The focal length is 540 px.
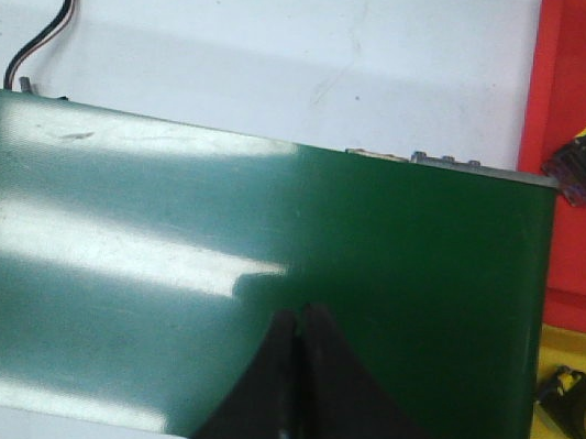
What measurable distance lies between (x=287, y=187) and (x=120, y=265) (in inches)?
3.47

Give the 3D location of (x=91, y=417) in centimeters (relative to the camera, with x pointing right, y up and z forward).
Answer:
(-9.2, -9.0, 25.2)

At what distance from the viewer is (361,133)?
1.124 feet

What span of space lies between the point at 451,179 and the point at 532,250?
0.170 ft

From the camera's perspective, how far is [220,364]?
25.7 centimetres

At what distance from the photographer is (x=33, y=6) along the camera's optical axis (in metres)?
0.346

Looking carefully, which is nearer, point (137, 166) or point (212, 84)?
point (137, 166)

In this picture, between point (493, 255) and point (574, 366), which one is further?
point (574, 366)

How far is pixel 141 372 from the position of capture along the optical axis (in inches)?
10.05

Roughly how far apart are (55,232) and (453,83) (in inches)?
9.92

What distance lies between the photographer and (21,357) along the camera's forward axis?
254mm

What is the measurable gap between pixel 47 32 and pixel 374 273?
0.245 metres

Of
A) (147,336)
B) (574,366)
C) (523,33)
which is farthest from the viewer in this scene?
(523,33)

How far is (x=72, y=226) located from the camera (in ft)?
0.859

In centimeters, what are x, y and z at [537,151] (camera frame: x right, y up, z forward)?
(14.0, 3.9, 31.1)

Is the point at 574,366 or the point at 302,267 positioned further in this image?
the point at 574,366

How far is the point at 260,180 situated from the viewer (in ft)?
0.876

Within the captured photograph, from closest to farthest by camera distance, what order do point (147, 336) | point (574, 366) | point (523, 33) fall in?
point (147, 336) < point (574, 366) < point (523, 33)

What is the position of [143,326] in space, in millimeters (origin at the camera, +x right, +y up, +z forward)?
(-70, -50, 258)

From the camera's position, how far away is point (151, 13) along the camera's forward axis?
0.348 meters

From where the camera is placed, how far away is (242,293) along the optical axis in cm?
26.1

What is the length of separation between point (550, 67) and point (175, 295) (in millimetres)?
249

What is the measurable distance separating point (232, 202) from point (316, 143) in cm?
9.7
